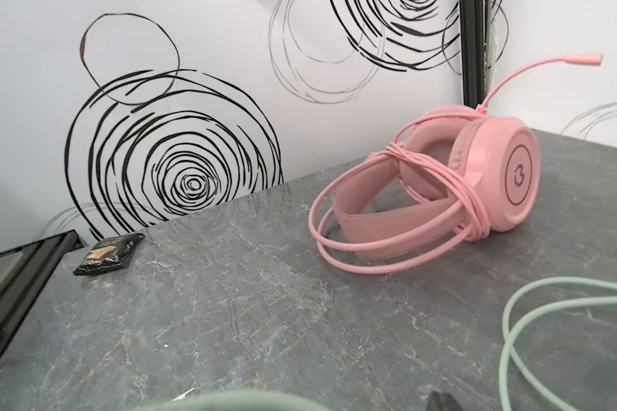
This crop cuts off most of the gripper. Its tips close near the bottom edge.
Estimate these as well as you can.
Q: The gripper must shift which way to line up with the pink headphones at pixel 465,161, left or right?
A: right
Q: Tell me the along-axis distance from the gripper's tips to the pink headphones at pixel 465,161.
A: roughly 9.4 inches
